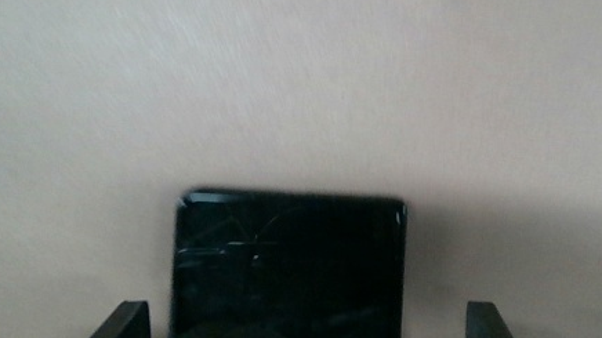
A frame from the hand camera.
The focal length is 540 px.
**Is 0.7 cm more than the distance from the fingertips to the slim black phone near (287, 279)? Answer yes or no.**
No.

